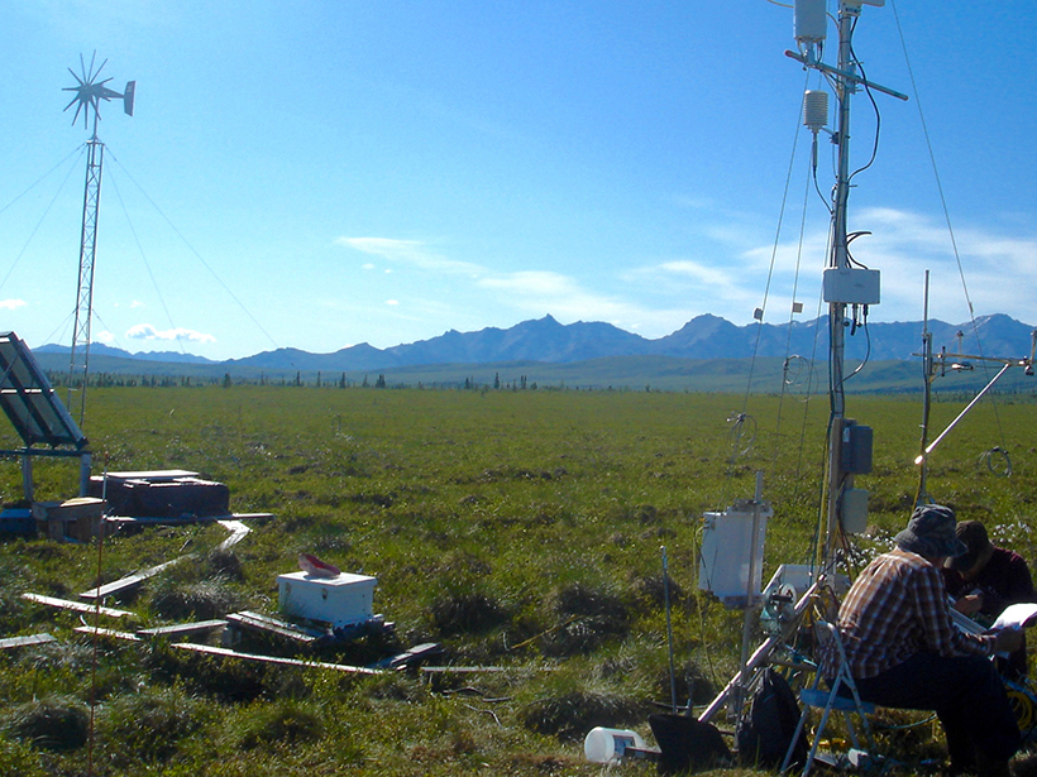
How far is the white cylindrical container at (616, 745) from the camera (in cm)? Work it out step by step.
Edge pixels: (584, 748), (646, 748)
Actual size ≈ 39.8 cm
Size in the image = 646 − 584 = 62 px
Focal length ≈ 860 px
Depth = focal length × actual size ÷ size in the image = 860 × 39.8 ÷ 62 = 552.1 cm
